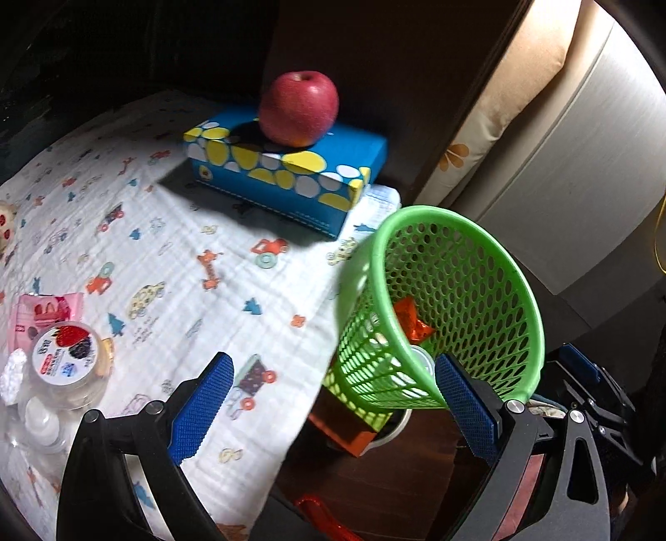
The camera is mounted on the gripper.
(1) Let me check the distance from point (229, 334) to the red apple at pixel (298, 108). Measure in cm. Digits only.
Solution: 21.5
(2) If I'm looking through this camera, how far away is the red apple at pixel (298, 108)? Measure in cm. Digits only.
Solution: 19.5
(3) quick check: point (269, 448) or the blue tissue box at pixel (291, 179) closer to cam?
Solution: point (269, 448)
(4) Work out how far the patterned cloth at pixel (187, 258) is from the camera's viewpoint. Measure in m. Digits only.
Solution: 0.242
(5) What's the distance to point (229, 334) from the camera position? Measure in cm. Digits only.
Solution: 21.2
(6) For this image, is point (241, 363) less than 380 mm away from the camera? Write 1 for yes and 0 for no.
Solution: 1
